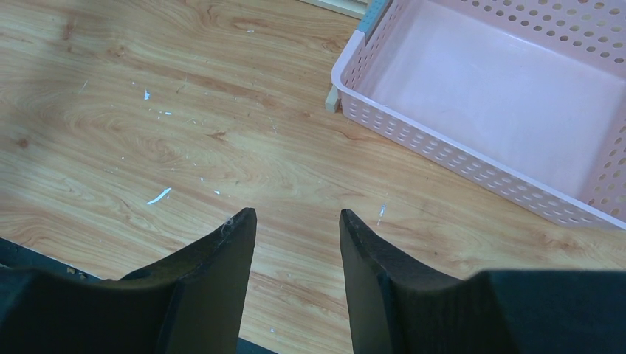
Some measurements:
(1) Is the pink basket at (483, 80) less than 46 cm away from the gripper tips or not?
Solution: yes
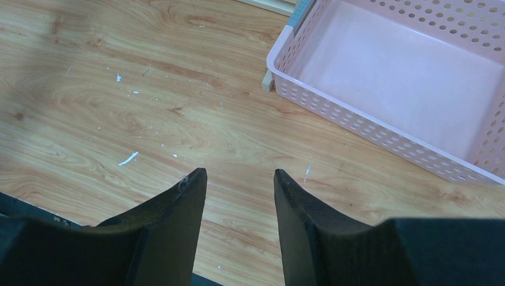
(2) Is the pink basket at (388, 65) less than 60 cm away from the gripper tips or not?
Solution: yes
